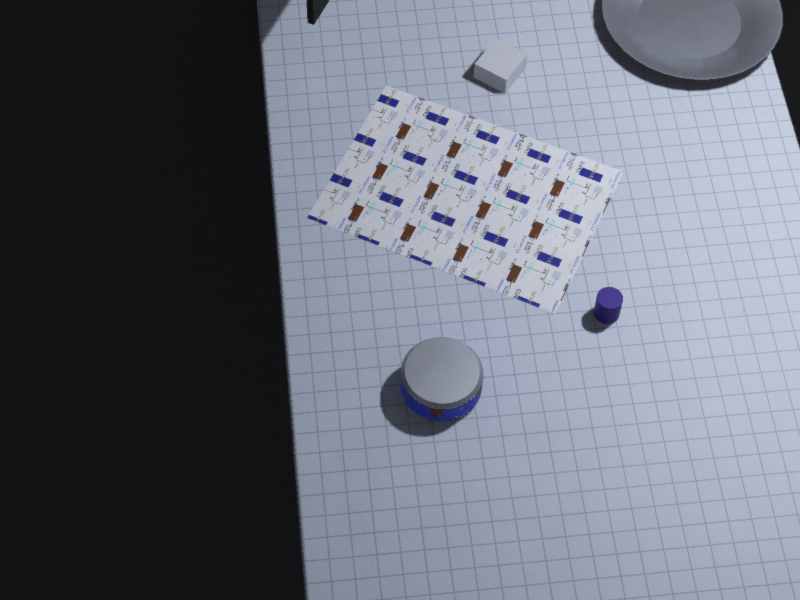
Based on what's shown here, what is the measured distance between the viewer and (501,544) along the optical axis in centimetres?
161.5

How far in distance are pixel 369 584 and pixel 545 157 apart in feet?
1.82

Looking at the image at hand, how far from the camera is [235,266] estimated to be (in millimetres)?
2792

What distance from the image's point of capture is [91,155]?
2.91 m

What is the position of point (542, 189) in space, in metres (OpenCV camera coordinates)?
(0.161, -0.125, 1.847)

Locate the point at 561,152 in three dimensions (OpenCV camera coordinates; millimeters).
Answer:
(185, -169, 1875)

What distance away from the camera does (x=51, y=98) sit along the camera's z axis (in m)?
2.98

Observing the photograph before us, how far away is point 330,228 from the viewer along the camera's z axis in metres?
1.81

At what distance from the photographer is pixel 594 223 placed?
5.981ft

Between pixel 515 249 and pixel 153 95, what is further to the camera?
pixel 153 95

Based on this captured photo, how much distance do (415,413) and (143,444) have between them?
1.02 m

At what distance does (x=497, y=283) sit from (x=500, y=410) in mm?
156

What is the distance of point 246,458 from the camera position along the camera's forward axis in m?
2.60

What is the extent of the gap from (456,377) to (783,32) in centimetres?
166.7

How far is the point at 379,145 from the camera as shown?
1878 millimetres

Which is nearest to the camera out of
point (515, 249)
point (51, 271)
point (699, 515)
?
point (699, 515)

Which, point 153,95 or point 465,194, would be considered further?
point 153,95
